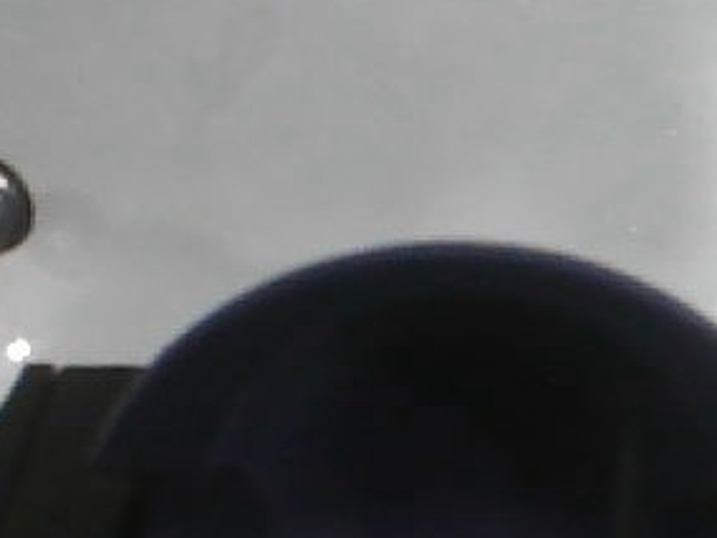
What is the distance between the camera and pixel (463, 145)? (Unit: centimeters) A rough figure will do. I'd estimate 14 cm.
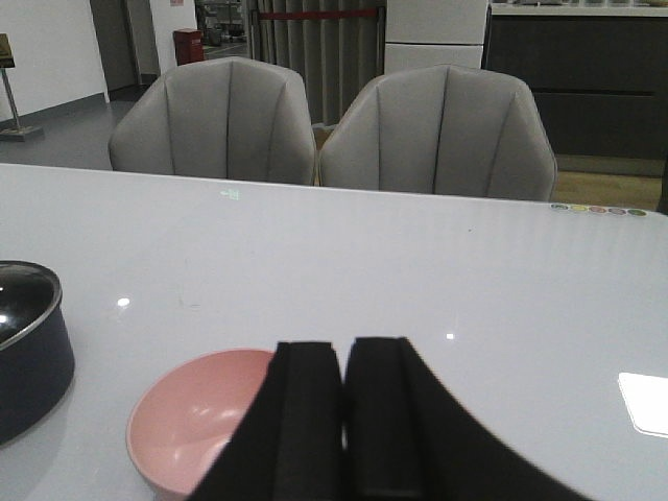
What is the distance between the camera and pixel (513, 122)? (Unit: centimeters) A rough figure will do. I'd estimate 104 cm.
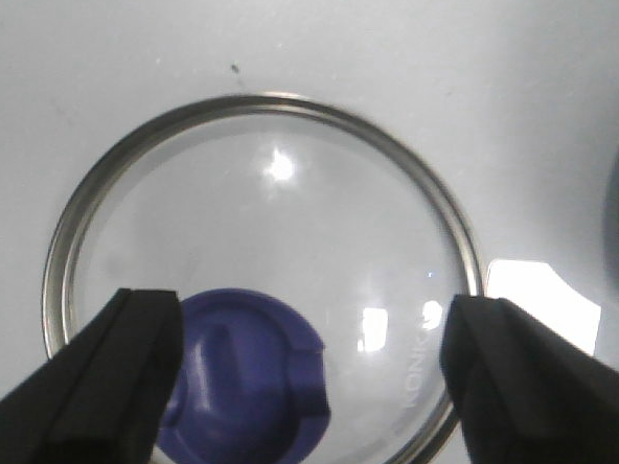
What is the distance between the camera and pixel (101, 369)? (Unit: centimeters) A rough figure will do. I'd estimate 8 cm.
